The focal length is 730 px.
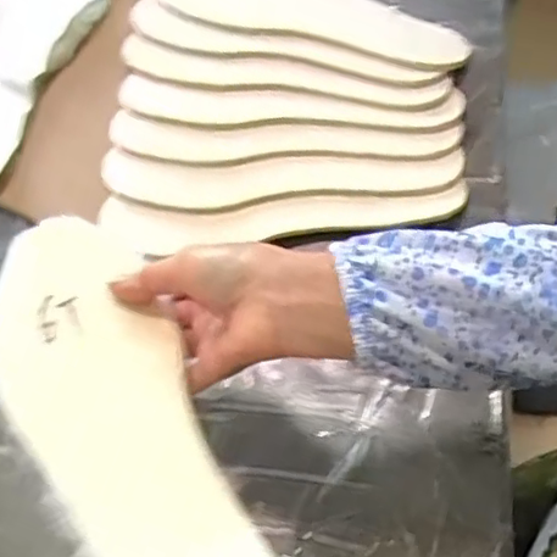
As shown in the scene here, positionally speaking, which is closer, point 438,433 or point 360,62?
point 438,433

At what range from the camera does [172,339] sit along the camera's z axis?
0.400 m

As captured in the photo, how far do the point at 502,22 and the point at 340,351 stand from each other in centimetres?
42.5

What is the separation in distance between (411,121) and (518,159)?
2.191 ft

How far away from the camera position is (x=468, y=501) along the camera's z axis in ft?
1.468

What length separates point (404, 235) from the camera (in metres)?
0.365

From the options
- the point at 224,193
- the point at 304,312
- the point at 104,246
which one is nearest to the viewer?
the point at 304,312

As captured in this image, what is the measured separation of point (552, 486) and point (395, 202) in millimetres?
234

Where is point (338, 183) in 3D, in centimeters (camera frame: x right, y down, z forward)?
(4.7, -7.3, 57.3)

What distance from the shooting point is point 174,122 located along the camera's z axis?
1.968ft

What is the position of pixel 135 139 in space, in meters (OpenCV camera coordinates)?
(-0.115, -0.111, 0.600)

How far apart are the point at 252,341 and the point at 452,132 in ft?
0.981

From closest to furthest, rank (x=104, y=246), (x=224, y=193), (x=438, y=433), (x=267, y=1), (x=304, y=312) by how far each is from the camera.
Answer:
(x=304, y=312) → (x=104, y=246) → (x=438, y=433) → (x=224, y=193) → (x=267, y=1)

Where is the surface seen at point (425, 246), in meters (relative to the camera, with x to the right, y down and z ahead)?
(0.073, -0.015, 0.359)

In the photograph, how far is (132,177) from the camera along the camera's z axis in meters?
0.590

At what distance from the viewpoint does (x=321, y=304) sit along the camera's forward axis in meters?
0.353

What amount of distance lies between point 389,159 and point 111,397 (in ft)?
1.004

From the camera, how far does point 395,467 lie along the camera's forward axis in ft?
1.546

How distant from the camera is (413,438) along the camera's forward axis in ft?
1.563

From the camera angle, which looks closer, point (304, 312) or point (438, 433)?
point (304, 312)

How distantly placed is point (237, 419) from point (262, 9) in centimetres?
36.4

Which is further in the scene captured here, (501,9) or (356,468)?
(501,9)

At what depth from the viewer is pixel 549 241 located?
1.122 ft
